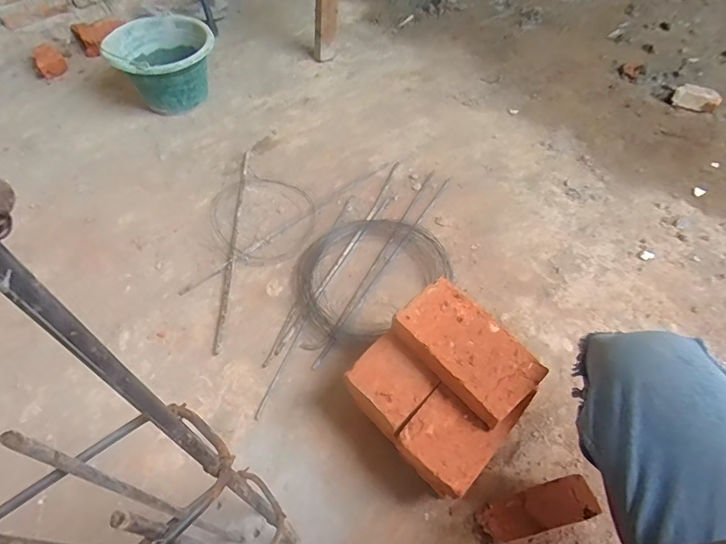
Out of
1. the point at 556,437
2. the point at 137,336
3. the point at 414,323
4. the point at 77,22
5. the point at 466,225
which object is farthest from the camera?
the point at 77,22

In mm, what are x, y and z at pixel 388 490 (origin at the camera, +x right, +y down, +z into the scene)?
(39, 332, 670)

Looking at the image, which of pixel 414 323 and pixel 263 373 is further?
pixel 263 373

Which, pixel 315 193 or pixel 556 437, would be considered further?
pixel 315 193

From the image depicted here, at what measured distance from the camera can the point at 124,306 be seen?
86.1 centimetres

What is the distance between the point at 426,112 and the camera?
3.839 feet

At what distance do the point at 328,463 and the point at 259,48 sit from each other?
4.075 feet

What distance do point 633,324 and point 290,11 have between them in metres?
1.382

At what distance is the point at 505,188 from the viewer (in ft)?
3.401

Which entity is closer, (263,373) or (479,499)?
(479,499)

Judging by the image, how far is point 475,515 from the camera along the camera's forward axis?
648 millimetres

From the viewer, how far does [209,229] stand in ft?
3.054

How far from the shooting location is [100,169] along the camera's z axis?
41.33 inches

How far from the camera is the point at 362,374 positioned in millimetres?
618

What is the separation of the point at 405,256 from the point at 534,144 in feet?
1.628

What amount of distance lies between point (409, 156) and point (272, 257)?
426mm

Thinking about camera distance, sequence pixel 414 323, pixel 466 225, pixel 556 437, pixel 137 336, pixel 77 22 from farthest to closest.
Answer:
1. pixel 77 22
2. pixel 466 225
3. pixel 137 336
4. pixel 556 437
5. pixel 414 323

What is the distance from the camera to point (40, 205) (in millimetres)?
999

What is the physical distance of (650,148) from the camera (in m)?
1.114

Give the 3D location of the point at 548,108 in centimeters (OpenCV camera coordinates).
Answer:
(49.3, -43.5, 117.3)

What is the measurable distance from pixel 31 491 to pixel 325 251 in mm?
653

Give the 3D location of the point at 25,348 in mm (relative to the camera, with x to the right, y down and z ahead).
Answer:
(-599, 136, 784)

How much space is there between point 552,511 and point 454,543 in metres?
0.150
